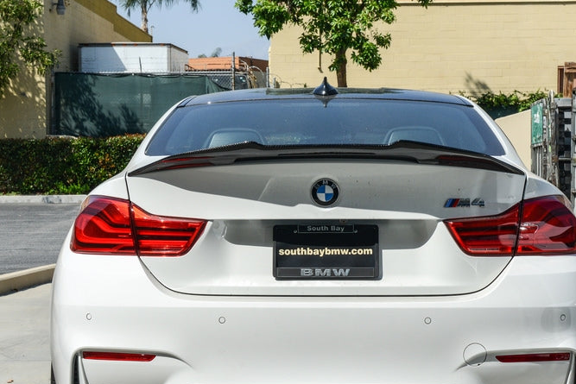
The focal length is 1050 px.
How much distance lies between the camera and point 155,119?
2993 cm

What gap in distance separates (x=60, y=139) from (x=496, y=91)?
1263 cm

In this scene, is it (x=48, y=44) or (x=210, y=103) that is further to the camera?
(x=48, y=44)

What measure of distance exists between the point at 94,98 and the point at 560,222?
90.7 feet

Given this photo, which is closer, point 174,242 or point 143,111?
point 174,242

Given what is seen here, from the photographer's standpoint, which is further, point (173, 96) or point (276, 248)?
point (173, 96)

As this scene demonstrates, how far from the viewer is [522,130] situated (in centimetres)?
2131

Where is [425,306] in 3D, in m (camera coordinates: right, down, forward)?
(0.46, 0.39, 3.53)

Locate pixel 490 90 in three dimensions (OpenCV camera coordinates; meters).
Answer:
(6.00, -3.03, 31.09)

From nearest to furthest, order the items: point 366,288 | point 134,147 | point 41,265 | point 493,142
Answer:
1. point 366,288
2. point 493,142
3. point 41,265
4. point 134,147

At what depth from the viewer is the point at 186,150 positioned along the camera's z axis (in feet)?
15.0

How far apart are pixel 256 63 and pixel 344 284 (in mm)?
56862

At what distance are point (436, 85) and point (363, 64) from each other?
4.96 m

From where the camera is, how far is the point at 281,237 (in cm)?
365

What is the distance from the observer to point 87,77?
30.6m

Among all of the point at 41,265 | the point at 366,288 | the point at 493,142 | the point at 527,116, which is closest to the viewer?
the point at 366,288

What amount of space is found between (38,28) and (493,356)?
92.7ft

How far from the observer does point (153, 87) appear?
30517 millimetres

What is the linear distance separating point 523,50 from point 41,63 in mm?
13944

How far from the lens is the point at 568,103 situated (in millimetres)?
9938

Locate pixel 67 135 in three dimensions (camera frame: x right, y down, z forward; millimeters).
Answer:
(-6242, -1612, 30196)

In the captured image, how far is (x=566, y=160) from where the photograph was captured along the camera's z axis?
33.8 feet

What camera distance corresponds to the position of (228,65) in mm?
55134
